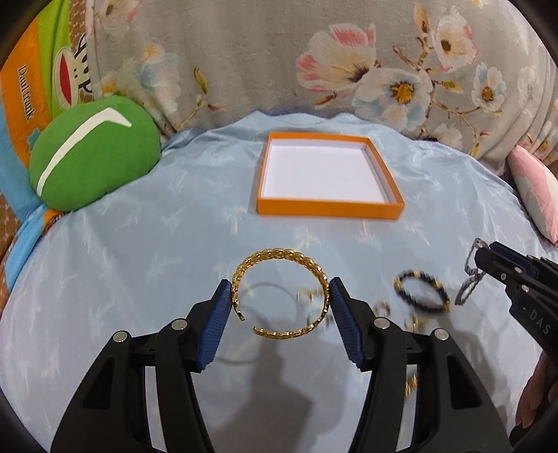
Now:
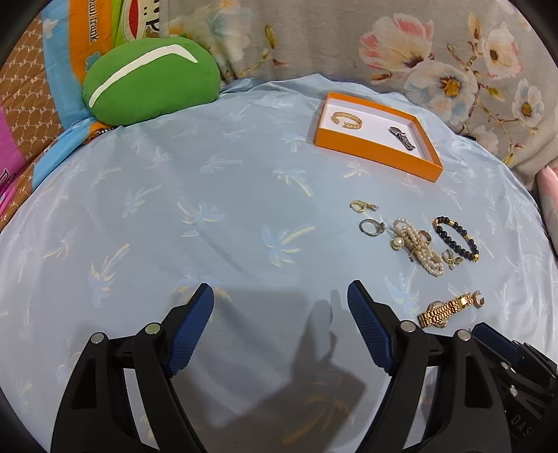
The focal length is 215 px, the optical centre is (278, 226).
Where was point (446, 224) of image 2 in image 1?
[411, 278]
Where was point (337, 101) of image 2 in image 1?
[279, 141]
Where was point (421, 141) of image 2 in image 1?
[377, 167]
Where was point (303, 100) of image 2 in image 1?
[243, 149]
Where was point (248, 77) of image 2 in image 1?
[186, 128]
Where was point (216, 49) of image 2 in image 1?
[149, 104]
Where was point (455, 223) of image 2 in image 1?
[421, 272]
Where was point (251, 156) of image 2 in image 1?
[191, 249]
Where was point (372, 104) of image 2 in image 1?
[319, 136]
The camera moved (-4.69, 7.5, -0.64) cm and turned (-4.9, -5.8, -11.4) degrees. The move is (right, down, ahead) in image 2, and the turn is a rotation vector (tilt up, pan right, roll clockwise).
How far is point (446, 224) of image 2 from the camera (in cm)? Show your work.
In image 1: (411, 278)
Lens distortion: too large to triangulate
Depth ≈ 20.6 cm
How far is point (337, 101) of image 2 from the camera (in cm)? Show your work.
In image 1: (279, 141)
Lens distortion: too large to triangulate
Depth ≈ 40.6 cm
